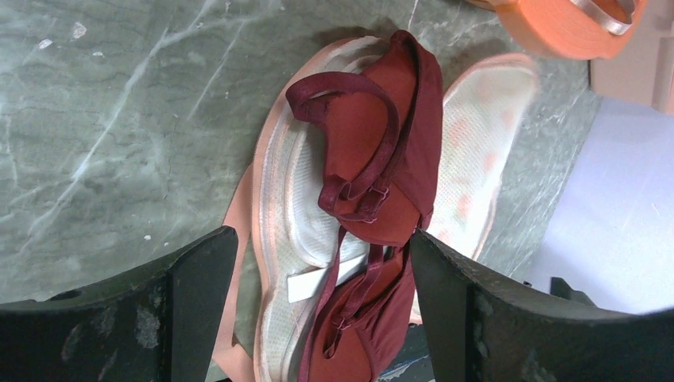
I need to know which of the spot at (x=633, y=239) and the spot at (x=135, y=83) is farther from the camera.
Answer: the spot at (x=633, y=239)
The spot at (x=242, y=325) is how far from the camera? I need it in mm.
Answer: 253 mm
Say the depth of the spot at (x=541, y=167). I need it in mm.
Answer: 553 mm
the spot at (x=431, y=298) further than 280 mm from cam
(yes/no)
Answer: no
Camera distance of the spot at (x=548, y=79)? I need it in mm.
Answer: 458 mm
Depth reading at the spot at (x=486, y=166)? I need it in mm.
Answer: 394 mm
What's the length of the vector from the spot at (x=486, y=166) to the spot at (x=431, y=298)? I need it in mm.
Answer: 319 mm
